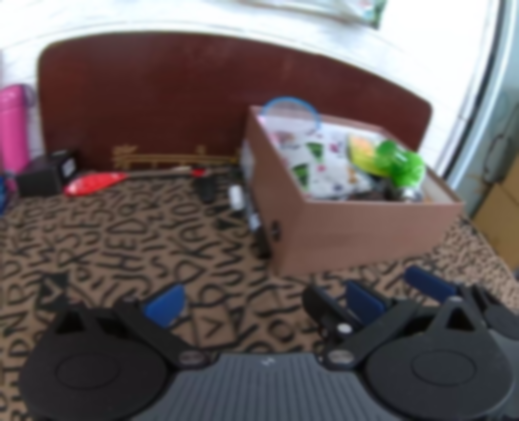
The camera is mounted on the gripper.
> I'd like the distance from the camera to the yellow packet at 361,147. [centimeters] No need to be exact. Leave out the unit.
39
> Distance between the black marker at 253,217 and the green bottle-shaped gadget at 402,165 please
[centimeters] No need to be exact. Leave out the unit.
23
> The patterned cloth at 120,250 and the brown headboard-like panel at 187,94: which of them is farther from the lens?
brown headboard-like panel
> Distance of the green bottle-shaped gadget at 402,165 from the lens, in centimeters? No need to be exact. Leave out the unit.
32
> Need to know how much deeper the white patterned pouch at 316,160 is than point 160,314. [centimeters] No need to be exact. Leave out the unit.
18
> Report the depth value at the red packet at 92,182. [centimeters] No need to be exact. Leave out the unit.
35
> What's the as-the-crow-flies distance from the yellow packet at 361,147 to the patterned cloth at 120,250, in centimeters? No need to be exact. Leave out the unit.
38
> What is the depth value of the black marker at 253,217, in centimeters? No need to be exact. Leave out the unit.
35
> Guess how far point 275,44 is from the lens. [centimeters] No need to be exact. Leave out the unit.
36
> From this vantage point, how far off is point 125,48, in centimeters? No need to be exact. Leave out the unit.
30
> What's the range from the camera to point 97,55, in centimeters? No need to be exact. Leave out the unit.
29
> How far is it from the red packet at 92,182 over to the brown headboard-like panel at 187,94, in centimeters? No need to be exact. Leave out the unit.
21
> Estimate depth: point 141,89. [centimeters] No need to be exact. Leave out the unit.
35
